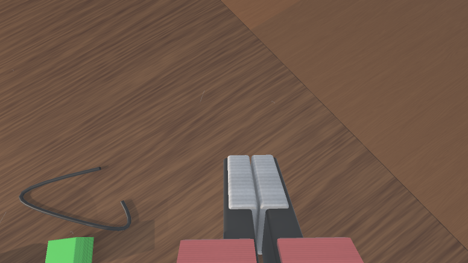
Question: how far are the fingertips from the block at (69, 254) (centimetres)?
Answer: My estimate: 22.1 centimetres.

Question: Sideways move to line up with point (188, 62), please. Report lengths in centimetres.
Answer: It comes to 6.0 centimetres to the left.

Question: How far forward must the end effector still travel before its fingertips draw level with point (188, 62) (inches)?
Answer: About 10.4 inches along the axis.

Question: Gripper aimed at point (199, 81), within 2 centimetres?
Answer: No.

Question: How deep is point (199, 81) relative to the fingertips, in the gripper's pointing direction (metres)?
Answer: Estimated 0.237 metres.

